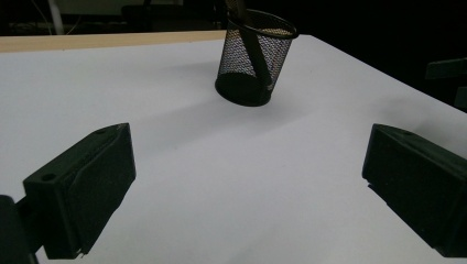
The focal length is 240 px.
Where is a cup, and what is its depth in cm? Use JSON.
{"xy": [253, 56], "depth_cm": 27.6}
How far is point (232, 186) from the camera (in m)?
0.216
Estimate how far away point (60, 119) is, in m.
0.228
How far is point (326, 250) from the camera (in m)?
0.188
